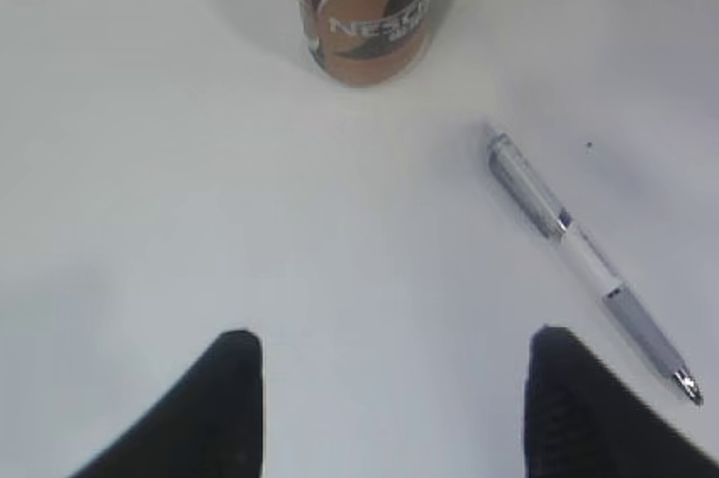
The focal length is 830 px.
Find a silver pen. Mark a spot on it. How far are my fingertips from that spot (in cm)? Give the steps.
Where the fingertips would meet: pixel (395, 388), depth ~ 12.0 cm
Silver pen: pixel (511, 170), depth ~ 37.0 cm
Ahead = object depth - fingertip depth = 37.0 - 12.0 = 25.0 cm
Right of the fingertips ~ 5.6 cm
Down from the fingertips ~ -3.1 cm
Distance = sqrt(ahead**2 + right**2 + down**2) = sqrt(25.0**2 + 5.6**2 + (-3.1)**2) = 25.8 cm
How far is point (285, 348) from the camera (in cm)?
35.4
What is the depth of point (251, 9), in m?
0.41
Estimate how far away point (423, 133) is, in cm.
38.5
